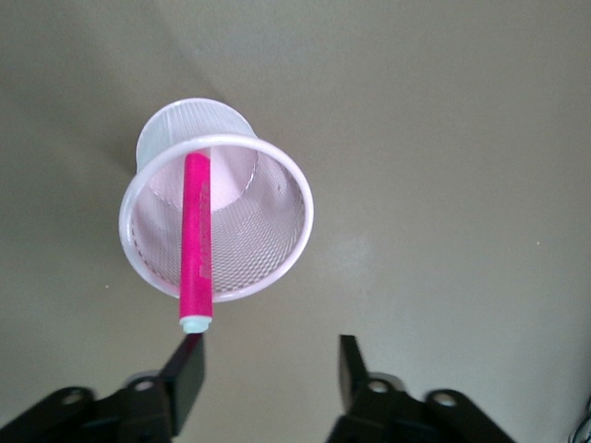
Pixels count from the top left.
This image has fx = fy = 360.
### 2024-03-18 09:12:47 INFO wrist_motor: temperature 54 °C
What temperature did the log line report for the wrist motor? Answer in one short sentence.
The wrist motor's temperature was reported as 54 °C.

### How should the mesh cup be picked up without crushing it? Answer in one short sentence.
Grip it gently by the rim so the thin mesh doesn't bend.

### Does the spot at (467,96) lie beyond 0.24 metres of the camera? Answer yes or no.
yes

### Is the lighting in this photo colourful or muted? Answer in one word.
Muted

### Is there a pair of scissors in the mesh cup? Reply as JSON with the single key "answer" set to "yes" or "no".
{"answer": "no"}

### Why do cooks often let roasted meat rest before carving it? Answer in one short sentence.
Resting helps the meat keep more of its juices when it is cut.

